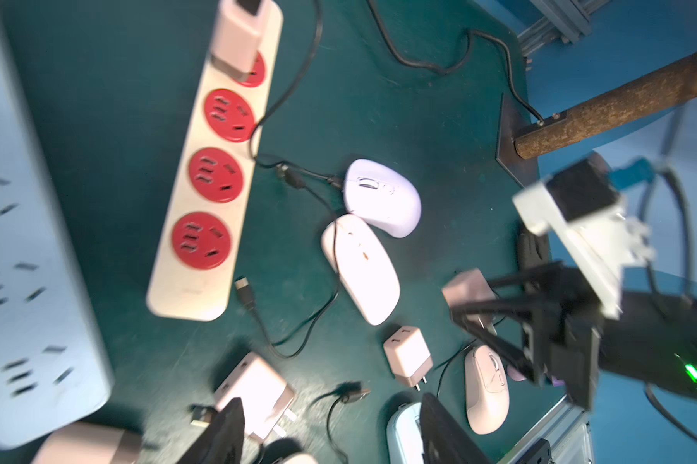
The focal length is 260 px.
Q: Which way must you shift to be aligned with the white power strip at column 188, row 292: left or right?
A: left
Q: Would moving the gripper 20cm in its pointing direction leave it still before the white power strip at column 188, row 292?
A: no
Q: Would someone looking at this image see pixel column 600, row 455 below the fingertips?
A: yes
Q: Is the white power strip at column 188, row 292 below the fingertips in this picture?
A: no
